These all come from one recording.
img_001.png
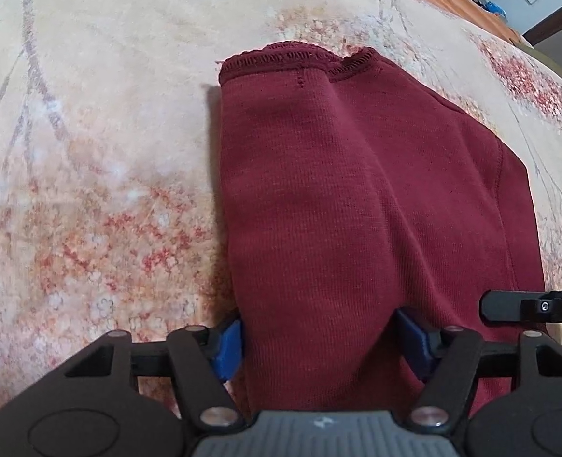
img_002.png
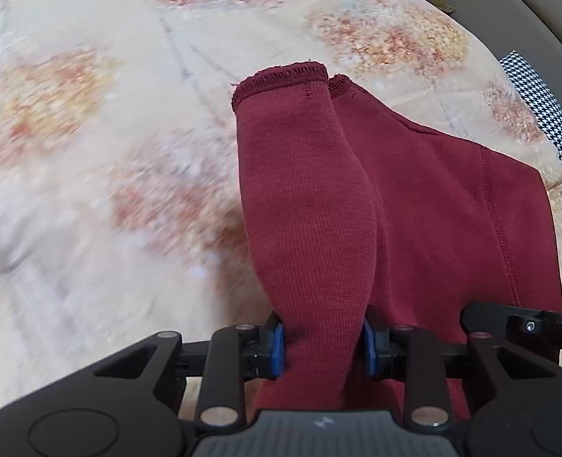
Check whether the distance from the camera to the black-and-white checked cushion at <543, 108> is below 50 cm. nope
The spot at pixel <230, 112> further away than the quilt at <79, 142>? yep
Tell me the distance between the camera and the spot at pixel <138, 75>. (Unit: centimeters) 31.3 cm
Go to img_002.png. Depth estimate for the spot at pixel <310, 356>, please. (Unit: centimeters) 11.4 cm
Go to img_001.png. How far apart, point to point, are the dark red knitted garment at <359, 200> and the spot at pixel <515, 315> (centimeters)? 13.0 cm
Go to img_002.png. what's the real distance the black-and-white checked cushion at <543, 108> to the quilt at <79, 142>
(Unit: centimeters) 113.7 cm
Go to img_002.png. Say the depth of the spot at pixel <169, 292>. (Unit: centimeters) 23.2 cm
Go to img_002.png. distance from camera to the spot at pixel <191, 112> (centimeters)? 31.3 cm
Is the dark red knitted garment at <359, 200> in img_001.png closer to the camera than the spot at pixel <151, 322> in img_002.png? yep
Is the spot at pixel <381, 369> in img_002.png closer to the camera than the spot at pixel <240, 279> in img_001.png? yep
